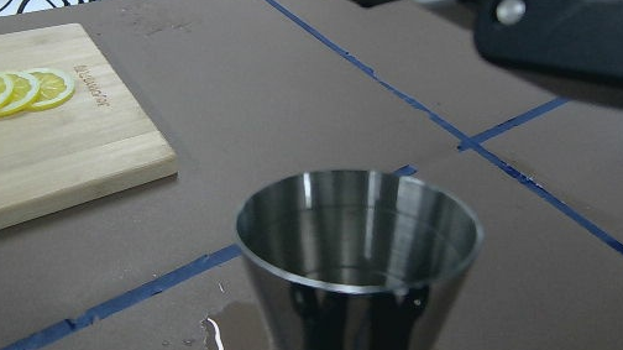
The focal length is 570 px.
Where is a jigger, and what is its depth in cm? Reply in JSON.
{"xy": [359, 255], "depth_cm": 15.8}
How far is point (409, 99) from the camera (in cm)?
55.6
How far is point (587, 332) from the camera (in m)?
0.352
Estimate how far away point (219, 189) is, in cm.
42.2
